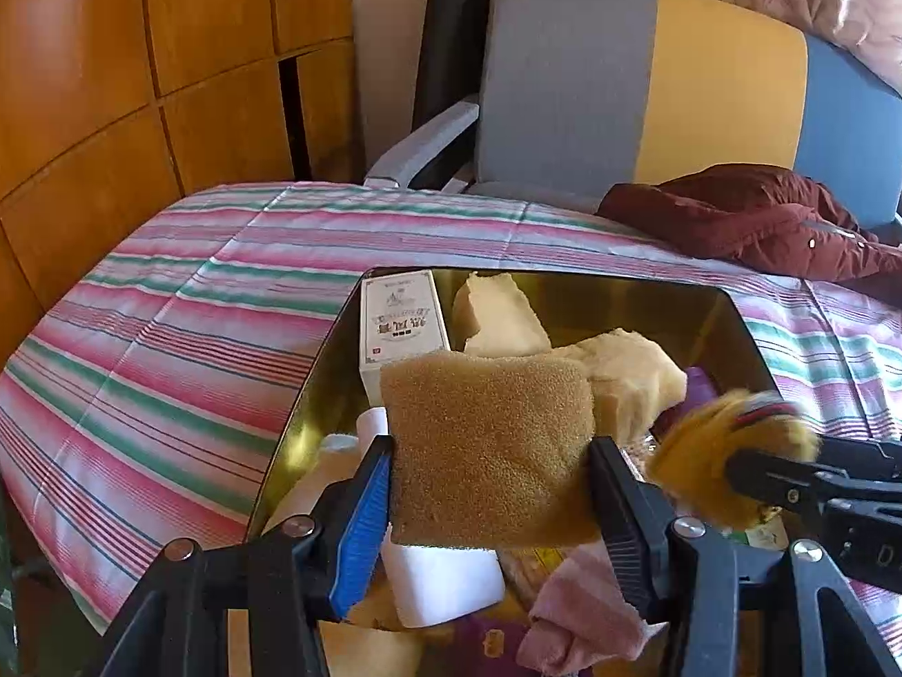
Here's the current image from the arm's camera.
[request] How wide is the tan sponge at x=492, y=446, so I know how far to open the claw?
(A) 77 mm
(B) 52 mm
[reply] B
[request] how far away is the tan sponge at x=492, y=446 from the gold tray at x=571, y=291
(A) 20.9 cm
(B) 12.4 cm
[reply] A
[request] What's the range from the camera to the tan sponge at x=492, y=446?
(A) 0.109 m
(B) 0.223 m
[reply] A
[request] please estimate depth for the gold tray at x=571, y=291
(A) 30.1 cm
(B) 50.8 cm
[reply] A
